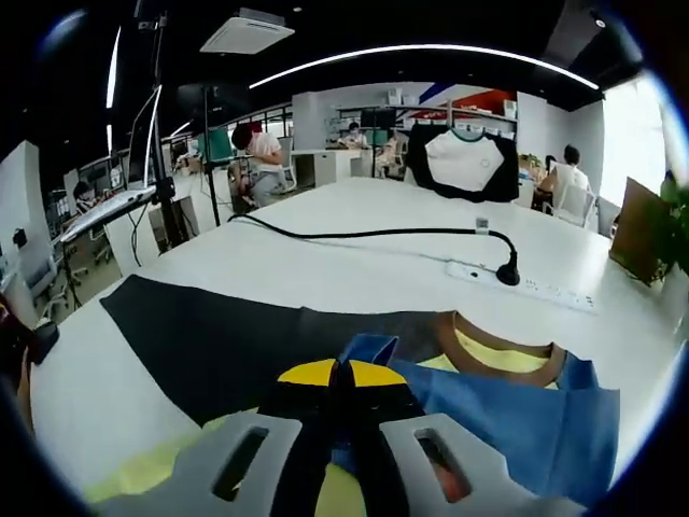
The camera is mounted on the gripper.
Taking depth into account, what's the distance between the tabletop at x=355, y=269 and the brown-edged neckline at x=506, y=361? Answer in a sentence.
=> A string stretched from the tabletop at x=355, y=269 to the brown-edged neckline at x=506, y=361 would measure 8.0 inches.
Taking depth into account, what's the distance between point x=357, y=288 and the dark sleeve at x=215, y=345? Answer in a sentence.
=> A string stretched from point x=357, y=288 to the dark sleeve at x=215, y=345 would measure 6.3 inches.
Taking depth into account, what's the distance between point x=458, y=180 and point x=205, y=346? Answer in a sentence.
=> A string stretched from point x=458, y=180 to point x=205, y=346 would measure 35.4 inches.
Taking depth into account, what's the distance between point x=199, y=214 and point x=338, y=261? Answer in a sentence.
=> A string stretched from point x=199, y=214 to point x=338, y=261 would measure 74.8 inches.
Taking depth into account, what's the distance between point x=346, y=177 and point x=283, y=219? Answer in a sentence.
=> A string stretched from point x=346, y=177 to point x=283, y=219 would measure 122.4 inches.
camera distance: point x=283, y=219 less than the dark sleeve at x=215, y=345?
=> no
